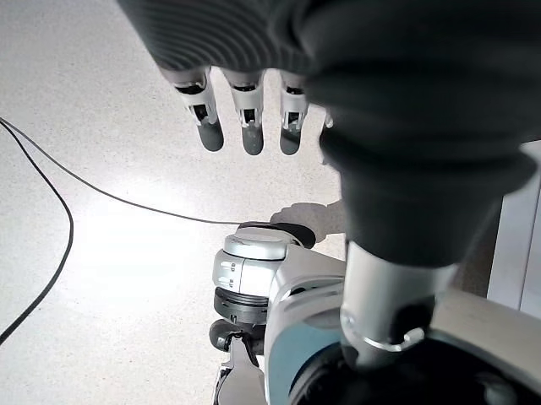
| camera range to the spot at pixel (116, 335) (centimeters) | 63 |
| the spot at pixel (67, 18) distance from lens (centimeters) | 60 |
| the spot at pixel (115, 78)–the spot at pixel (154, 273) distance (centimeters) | 47 |
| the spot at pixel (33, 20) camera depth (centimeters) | 59 |
